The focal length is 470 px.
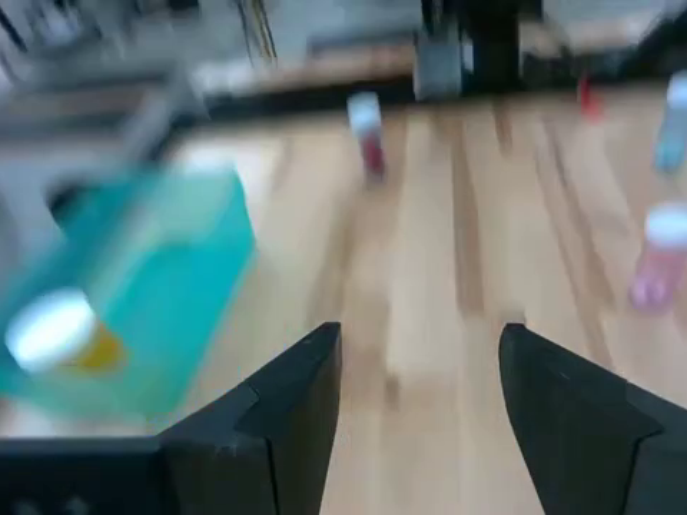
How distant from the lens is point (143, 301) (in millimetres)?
377

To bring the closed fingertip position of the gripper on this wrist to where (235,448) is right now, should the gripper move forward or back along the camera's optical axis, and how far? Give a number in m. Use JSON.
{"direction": "back", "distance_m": 0.058}

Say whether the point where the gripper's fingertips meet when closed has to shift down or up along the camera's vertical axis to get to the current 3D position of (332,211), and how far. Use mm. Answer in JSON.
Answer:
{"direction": "up", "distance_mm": 60}

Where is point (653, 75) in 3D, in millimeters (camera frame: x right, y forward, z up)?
(301, 426, 178)

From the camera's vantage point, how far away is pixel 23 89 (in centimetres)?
337.6

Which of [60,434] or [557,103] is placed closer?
[60,434]

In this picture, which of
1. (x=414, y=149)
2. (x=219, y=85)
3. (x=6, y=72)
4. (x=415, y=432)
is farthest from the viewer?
(x=6, y=72)

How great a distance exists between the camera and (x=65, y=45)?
367.4cm

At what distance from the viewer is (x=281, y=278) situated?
0.36 meters

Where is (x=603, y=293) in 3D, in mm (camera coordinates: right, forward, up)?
(167, 284, -23)

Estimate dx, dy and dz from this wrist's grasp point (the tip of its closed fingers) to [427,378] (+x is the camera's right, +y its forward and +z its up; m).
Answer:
(0.031, 0.163, -0.052)

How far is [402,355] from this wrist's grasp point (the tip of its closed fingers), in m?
0.18

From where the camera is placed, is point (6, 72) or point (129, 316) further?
point (6, 72)

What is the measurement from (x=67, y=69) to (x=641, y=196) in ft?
13.53

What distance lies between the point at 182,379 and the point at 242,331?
5.2cm

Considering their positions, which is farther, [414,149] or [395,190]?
[414,149]

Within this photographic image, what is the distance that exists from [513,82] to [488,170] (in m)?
0.14

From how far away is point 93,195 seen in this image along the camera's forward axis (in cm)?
37.9

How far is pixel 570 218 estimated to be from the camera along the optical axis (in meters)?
0.34

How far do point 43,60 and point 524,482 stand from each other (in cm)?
453.2

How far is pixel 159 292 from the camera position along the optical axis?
1.247ft

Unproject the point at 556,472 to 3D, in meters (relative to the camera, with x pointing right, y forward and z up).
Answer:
(0.036, 0.075, -0.036)

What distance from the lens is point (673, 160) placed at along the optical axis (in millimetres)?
349

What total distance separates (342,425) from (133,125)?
2.79 meters

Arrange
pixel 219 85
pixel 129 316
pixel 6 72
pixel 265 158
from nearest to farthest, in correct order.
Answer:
1. pixel 129 316
2. pixel 265 158
3. pixel 219 85
4. pixel 6 72

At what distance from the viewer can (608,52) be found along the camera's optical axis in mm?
447

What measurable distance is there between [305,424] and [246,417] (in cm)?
1.3
